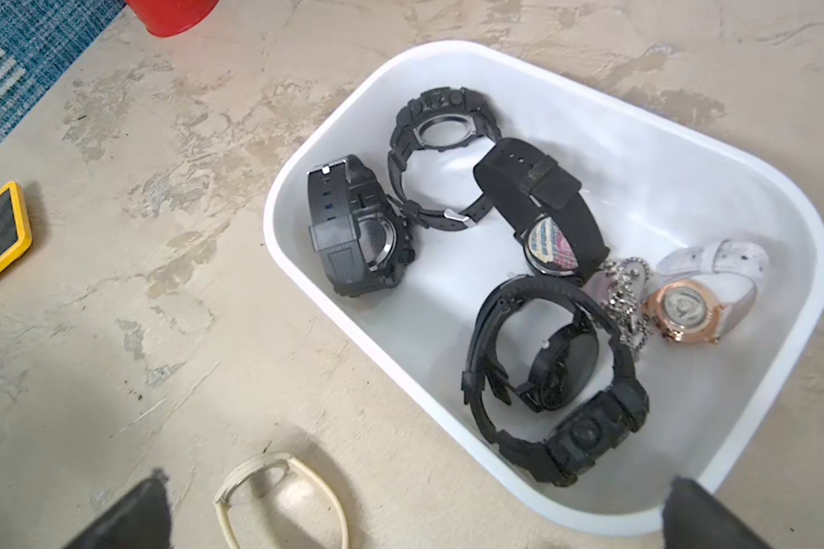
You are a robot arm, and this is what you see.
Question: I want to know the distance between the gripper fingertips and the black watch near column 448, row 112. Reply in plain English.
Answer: 243 millimeters from the fingertips.

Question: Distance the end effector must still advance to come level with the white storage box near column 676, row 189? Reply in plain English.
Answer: Around 175 millimeters to go.

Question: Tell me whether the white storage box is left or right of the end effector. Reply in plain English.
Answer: Right.

